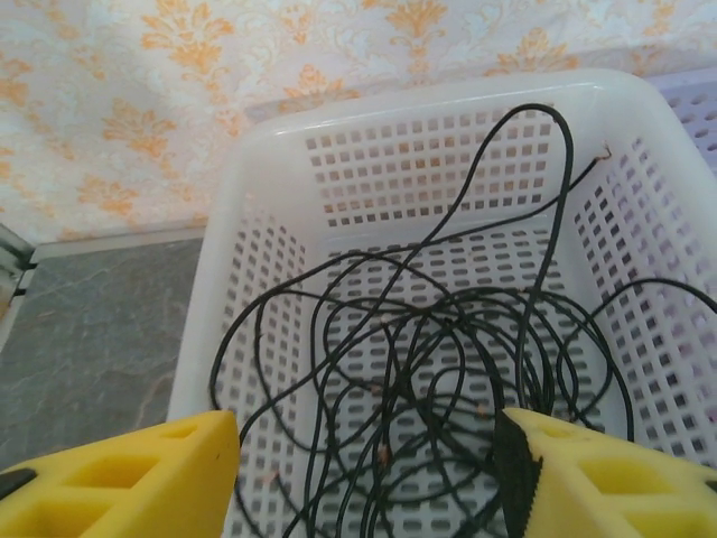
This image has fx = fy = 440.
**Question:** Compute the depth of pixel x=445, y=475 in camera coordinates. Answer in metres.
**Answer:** 0.245 metres.

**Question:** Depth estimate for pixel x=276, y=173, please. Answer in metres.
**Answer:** 0.304 metres.

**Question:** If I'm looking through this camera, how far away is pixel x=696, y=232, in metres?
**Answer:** 0.208 metres.

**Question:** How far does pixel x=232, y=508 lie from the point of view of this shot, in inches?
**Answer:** 8.3 inches.

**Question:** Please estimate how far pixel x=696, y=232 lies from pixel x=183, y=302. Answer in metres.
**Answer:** 0.345 metres.

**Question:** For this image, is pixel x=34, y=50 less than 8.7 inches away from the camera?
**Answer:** No.

